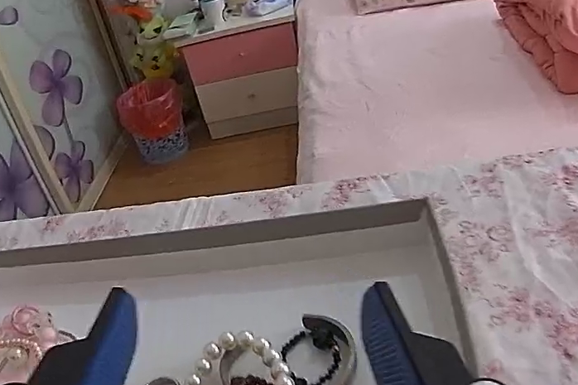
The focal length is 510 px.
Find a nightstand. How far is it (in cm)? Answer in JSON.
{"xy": [239, 64], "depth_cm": 194.6}
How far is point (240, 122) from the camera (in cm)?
207.5
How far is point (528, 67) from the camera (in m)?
1.09
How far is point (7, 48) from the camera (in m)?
1.54
